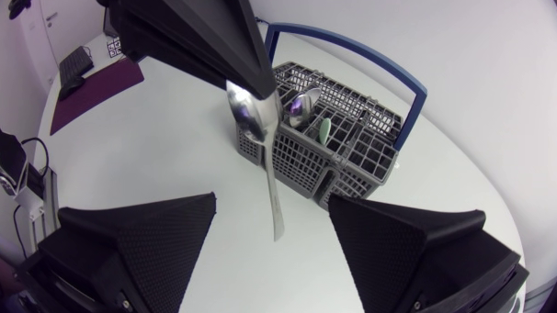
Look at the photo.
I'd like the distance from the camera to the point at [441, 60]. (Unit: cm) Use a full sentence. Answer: Measured from the camera, the point at [441, 60] is 39.0 centimeters away.
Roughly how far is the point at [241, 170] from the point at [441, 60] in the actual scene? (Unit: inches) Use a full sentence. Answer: A straight line from the point at [241, 170] to the point at [441, 60] would be 22.7 inches long.
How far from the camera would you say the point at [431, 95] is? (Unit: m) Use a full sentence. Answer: The range from the camera to the point at [431, 95] is 0.470 meters.
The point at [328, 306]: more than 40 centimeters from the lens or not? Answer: no
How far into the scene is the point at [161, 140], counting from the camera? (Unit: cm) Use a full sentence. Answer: The camera is separated from the point at [161, 140] by 35.3 centimeters.
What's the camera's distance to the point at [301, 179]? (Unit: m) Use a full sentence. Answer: In camera coordinates, the point at [301, 179] has a depth of 0.292 meters.
